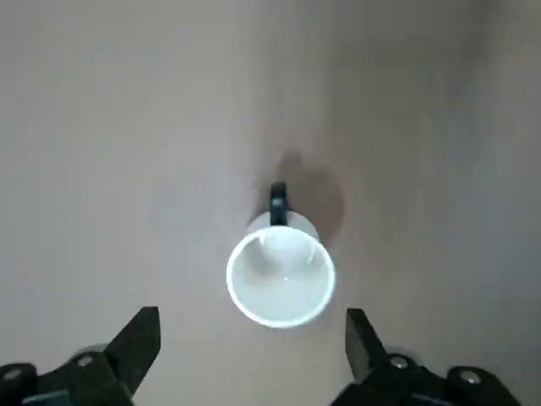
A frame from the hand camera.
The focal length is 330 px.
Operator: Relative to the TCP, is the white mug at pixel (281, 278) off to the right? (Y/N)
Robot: Y
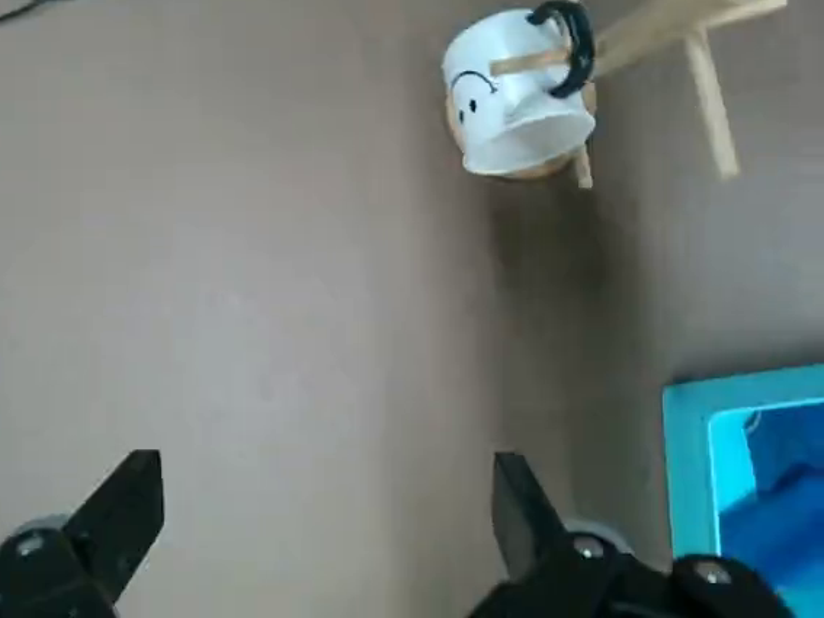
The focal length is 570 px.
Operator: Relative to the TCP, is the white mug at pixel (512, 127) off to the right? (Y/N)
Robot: Y
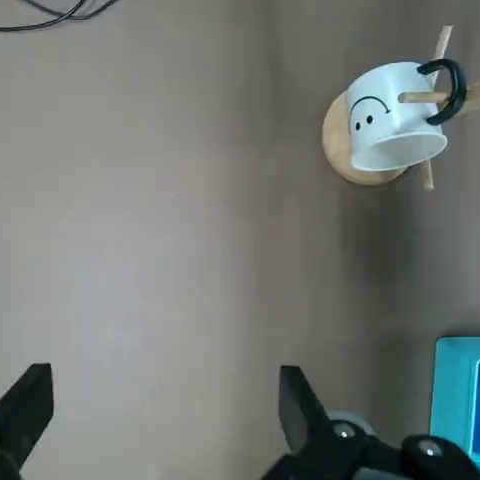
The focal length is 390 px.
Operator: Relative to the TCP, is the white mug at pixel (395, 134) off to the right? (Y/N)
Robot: Y
